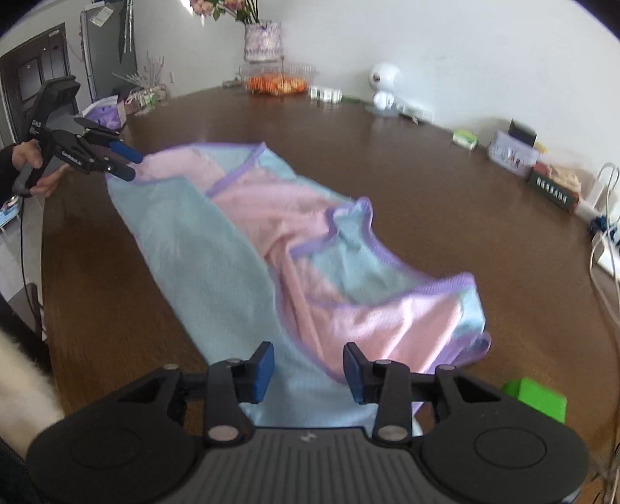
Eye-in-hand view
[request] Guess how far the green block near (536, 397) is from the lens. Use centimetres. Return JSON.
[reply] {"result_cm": 12.6}
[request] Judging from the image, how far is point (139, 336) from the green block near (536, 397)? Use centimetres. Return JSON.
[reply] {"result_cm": 27.8}
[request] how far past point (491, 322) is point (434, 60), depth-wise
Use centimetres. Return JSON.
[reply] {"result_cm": 26.5}
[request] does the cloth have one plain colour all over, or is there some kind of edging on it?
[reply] it's pink on one side and light blue on the other, with a purple trim along the edges.
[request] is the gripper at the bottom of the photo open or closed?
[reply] it's open, with a gap between its two fingers.
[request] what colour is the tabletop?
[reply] dark brown
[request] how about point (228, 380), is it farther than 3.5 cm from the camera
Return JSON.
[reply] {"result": true}
